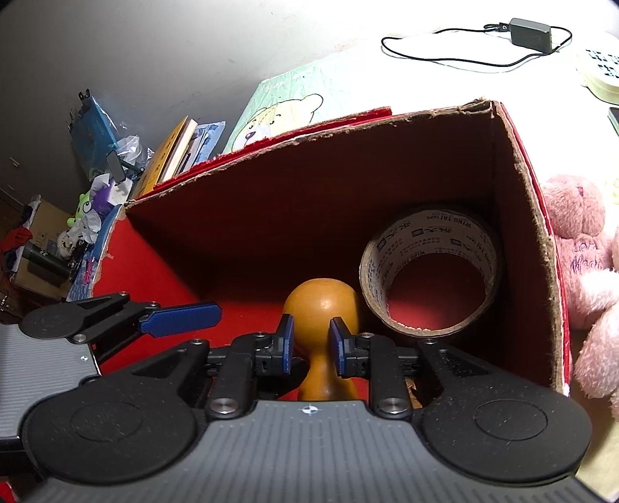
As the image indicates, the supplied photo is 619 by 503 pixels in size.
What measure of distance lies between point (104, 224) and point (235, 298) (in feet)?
1.844

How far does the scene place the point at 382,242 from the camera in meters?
0.183

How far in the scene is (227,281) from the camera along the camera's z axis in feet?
0.996

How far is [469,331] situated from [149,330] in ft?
0.621

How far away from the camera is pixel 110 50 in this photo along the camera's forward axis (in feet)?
1.423

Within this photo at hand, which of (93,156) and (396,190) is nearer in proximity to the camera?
(396,190)

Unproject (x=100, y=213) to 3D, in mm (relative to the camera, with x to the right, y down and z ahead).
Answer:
(-596, -111, 650)

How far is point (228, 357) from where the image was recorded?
0.266 ft

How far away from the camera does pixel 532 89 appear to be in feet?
0.758

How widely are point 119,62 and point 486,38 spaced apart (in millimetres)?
780

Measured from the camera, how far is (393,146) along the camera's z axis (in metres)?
0.136

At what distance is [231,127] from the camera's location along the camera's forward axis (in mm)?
657

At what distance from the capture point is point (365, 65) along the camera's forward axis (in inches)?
15.40

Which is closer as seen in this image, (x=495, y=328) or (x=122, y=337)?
(x=122, y=337)

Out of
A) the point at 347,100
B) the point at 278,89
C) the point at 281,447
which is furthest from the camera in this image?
the point at 278,89

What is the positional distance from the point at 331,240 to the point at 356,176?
0.254 feet

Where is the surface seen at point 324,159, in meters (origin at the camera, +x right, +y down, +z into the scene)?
(0.007, -0.051, 0.152)
